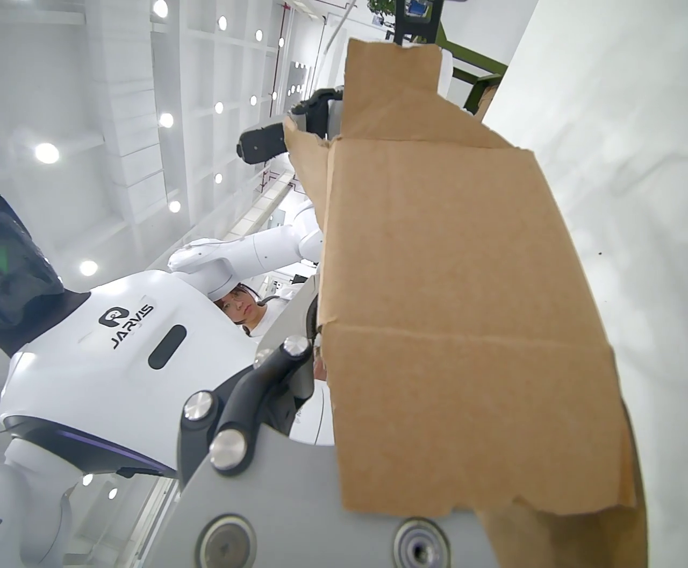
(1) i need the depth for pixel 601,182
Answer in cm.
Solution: 24.4 centimetres
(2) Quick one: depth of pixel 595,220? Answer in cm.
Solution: 24.4 centimetres
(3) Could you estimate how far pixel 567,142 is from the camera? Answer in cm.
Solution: 29.5 centimetres
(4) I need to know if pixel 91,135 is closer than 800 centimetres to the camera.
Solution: yes
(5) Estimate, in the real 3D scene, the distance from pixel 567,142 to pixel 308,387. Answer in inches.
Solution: 16.4 inches
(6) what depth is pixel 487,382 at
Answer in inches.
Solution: 2.2 inches
